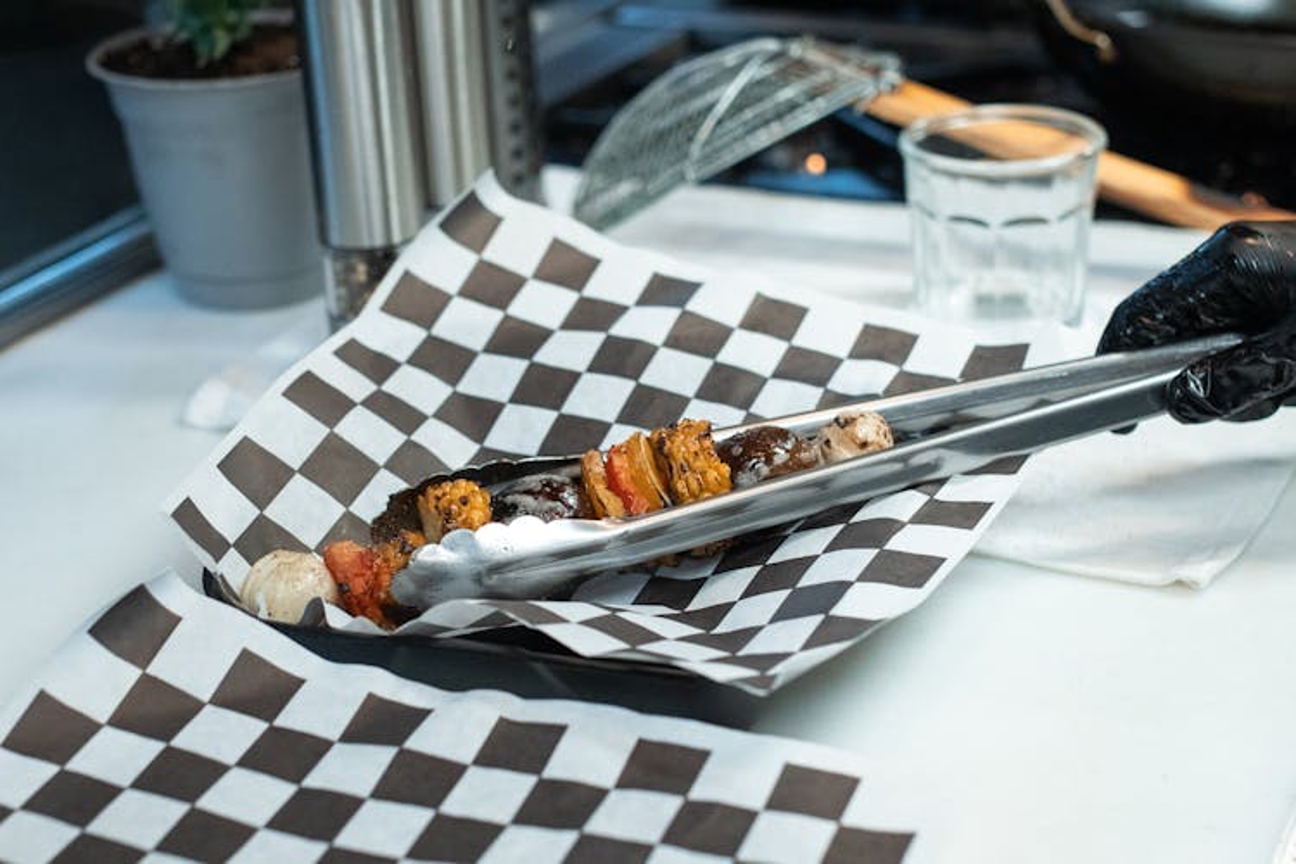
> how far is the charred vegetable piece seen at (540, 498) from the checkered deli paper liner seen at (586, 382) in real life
10.4 centimetres
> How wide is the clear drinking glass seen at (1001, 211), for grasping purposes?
9.0 centimetres
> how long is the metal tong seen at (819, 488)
28.5 centimetres
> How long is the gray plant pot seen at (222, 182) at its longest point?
13.4 centimetres
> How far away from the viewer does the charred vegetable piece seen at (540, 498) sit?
80.5 centimetres
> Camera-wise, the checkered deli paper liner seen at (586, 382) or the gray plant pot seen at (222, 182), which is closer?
The checkered deli paper liner
